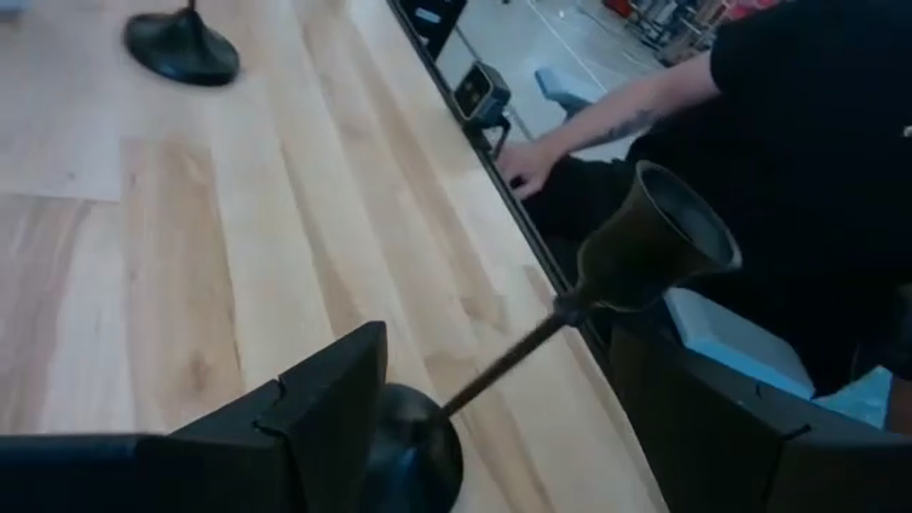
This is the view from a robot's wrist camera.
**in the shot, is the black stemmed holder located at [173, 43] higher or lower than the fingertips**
higher

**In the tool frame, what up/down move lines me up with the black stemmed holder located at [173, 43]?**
85 millimetres up

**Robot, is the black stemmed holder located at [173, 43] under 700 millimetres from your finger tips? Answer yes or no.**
yes

